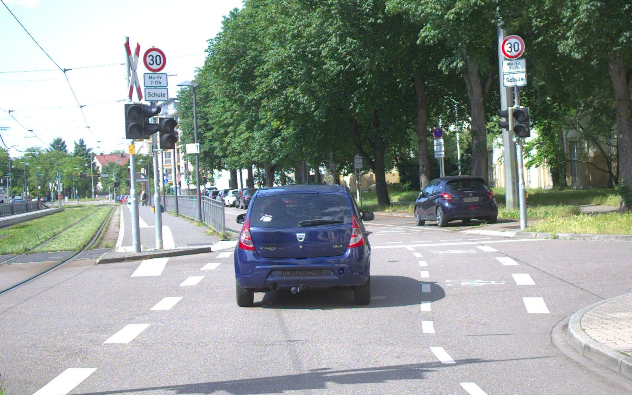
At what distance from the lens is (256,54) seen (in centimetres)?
5200

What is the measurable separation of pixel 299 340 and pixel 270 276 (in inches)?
94.6

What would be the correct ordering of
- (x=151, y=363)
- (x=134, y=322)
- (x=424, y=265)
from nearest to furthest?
(x=151, y=363) → (x=134, y=322) → (x=424, y=265)

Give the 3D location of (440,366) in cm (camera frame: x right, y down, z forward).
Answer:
(108, 147, 962)

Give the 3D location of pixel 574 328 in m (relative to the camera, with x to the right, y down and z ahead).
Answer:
(2.82, 1.45, 12.20)

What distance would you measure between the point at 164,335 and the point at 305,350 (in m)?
1.76

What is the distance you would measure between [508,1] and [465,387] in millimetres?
20224

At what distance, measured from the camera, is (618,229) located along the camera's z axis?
2388cm

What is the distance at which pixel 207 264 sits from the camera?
2134 centimetres

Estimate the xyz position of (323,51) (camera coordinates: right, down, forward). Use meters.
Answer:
(0.35, -5.12, 40.85)

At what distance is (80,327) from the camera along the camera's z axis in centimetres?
1246

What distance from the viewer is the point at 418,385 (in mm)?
8812

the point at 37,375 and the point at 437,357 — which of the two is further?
the point at 437,357

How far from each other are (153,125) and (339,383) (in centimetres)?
1550

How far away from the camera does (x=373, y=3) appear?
1447 inches

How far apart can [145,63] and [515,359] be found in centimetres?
1573

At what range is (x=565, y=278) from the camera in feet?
55.4

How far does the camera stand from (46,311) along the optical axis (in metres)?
14.2

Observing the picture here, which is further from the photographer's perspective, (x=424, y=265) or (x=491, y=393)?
(x=424, y=265)

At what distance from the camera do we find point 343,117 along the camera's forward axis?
55.9m

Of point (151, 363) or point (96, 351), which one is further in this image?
point (96, 351)

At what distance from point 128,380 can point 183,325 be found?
3413 millimetres

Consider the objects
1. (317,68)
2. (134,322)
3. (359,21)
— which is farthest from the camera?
(317,68)
